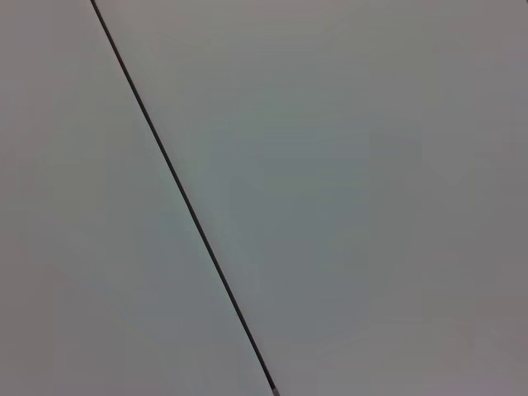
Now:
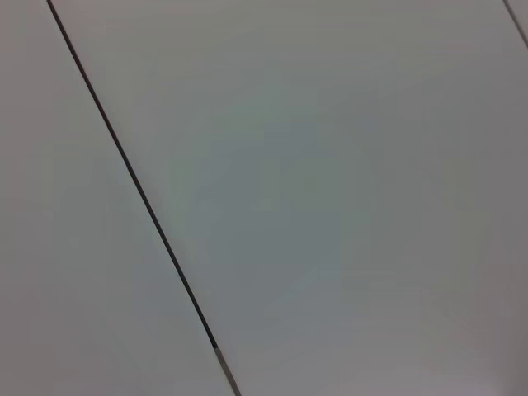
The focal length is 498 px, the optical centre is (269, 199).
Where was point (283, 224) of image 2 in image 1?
[337, 265]
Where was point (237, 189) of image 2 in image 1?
[292, 231]
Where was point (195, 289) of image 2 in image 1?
[253, 328]
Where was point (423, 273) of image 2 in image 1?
[481, 316]
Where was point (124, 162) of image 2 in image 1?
[187, 205]
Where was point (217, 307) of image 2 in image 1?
[274, 347]
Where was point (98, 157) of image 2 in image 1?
[163, 201]
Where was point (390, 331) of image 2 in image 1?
[448, 375]
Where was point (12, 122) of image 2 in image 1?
[87, 170]
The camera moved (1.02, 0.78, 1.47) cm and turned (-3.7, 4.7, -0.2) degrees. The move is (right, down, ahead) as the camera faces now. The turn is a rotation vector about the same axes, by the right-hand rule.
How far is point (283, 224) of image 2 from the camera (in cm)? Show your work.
Match in image 1: (337, 265)
Lens distortion: small
With the camera's turn undone = (337, 265) rotated by (3.7, -4.7, 0.2) degrees = (295, 232)
Shift in x = 295 - 283 = 12 px
Pixels from centre = 295 - 269 = 26 px
Depth = (focal length * move right - pixels from centre * move ahead) / shift = (498 * 1.02 - 26 * 1.47) / 12 = (507.96 - 38.22) / 12 = 469.74 / 12 = 39.1 cm
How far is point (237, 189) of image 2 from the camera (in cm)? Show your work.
Match in image 1: (292, 231)
Lens distortion: small
With the camera's turn undone = (292, 231) rotated by (3.7, -4.7, 0.2) degrees = (251, 199)
Shift in x = 251 - 237 = 14 px
Pixels from centre = 251 - 269 = -18 px
Depth = (focal length * move right - pixels from centre * move ahead) / shift = (498 * 1.02 - (-18) * 1.47) / 14 = (507.96 - (-26.46)) / 14 = 534.42 / 14 = 38.2 cm
